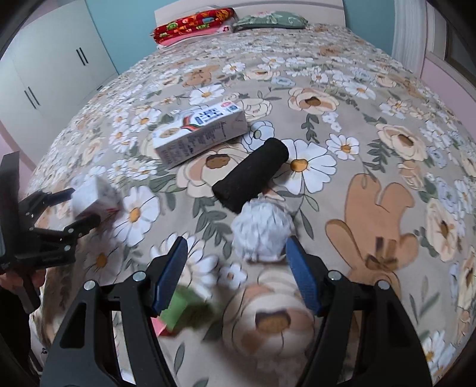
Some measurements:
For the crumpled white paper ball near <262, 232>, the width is 4.6 cm.
